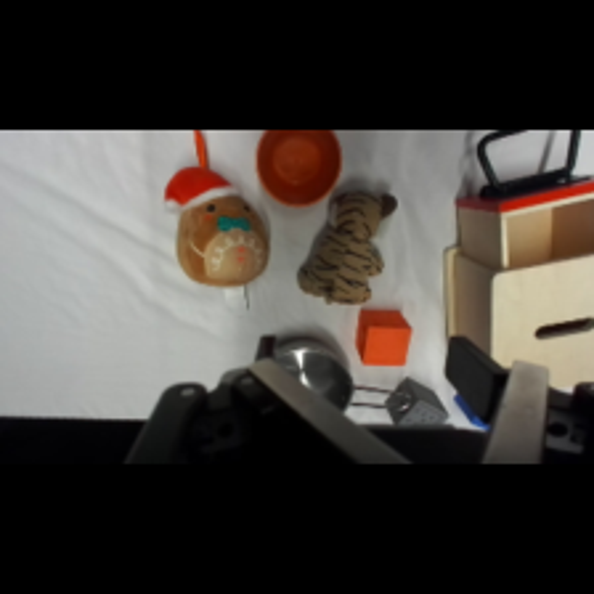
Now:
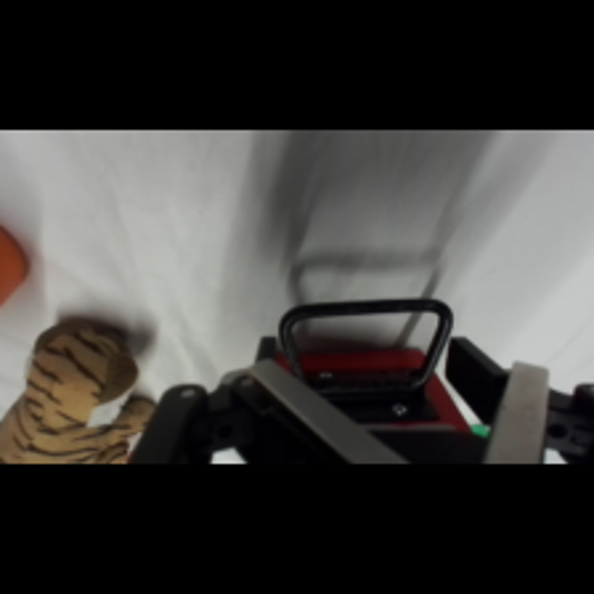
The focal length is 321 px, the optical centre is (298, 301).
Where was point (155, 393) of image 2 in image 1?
[381, 248]
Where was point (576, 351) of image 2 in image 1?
out of view
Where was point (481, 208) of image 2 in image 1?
out of view
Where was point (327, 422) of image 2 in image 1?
on the gripper
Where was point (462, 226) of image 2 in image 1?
out of view
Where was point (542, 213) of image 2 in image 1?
out of view
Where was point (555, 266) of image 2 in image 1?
out of view
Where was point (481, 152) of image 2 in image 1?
out of view
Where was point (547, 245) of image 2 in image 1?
out of view
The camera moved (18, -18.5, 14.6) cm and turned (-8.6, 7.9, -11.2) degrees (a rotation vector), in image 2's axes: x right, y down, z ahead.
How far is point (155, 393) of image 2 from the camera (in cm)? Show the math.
Match in image 1: (381, 248)
Lens distortion: small
With the camera's turn undone = (381, 248) rotated by (8.6, -7.9, 11.2) degrees = (351, 213)
Disparity in x = 351 - 155 = 196 px
Pixels from centre = 351 - 298 = 53 px
Depth = (focal length · move right - pixels from centre · move ahead) / disparity = (321 · 18 - 53 · 14.6) / 196 = (5778 - 773.8) / 196 = 5004.2 / 196 = 25.5 cm
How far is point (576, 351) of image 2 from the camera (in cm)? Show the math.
Match in image 1: out of view, so can't triangulate
Depth by eye ≈ 26.0 cm
